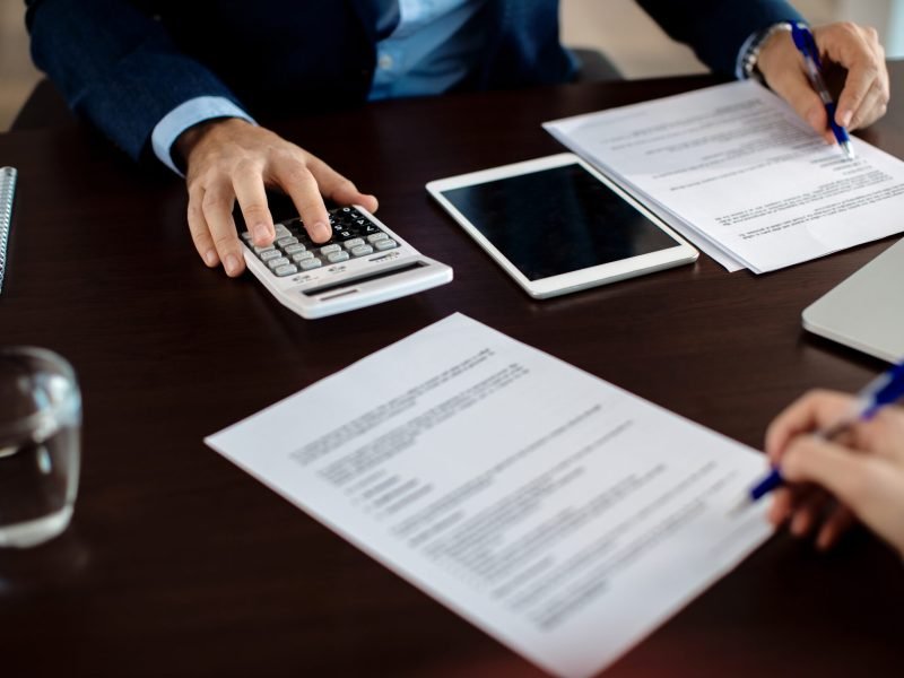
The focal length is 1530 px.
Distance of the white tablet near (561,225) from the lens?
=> around 1.199 m
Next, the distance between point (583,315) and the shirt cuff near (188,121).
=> around 0.427 m
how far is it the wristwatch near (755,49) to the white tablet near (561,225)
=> around 0.377 m
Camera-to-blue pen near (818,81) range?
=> around 1.365 m
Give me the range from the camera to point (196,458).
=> around 0.995 m
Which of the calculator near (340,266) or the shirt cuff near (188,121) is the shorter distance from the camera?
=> the calculator
